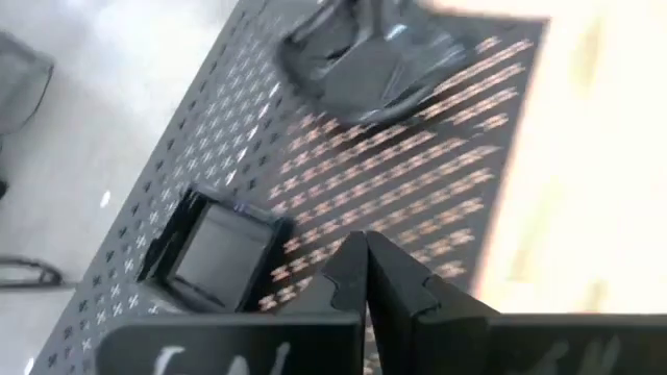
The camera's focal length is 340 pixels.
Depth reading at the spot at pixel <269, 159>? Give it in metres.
0.205 m
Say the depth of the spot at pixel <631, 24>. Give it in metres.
0.309 m
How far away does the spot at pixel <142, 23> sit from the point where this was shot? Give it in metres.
1.890 m
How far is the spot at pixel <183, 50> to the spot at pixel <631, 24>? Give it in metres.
1.855 m
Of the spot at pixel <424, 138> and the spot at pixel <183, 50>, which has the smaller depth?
the spot at pixel <424, 138>
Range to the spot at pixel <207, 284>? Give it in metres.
0.179 m
